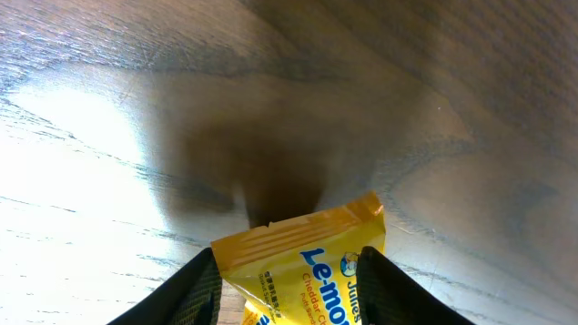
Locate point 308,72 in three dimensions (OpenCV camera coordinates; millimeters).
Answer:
(7, -33, 107)

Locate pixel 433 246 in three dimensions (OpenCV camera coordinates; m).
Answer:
(0.078, 0.045, 0.158)

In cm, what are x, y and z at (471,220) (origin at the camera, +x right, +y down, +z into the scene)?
(10.0, 3.2, 16.2)

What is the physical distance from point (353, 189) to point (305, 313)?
0.181ft

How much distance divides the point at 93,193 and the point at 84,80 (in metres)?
0.036

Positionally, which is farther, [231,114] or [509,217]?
[509,217]

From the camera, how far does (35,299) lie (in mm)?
101

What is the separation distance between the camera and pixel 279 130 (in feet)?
0.364

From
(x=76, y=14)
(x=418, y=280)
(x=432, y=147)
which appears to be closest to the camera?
(x=76, y=14)

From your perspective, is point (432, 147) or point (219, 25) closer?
point (219, 25)

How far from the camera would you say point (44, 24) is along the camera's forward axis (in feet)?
0.262

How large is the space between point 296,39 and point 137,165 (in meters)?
0.069

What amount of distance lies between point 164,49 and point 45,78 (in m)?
0.034

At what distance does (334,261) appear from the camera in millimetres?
95

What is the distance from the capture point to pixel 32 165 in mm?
89

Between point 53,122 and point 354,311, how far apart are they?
114 millimetres

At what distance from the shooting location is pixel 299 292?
3.71 inches

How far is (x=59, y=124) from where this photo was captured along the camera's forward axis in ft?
0.288

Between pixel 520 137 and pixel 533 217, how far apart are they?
0.196 ft

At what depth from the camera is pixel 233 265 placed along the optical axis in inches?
3.47

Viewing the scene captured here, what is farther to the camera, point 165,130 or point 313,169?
point 313,169

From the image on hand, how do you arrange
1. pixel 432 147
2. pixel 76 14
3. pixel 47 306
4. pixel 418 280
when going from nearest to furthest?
pixel 76 14 < pixel 47 306 < pixel 432 147 < pixel 418 280

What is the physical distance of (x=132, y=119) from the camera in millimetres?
94
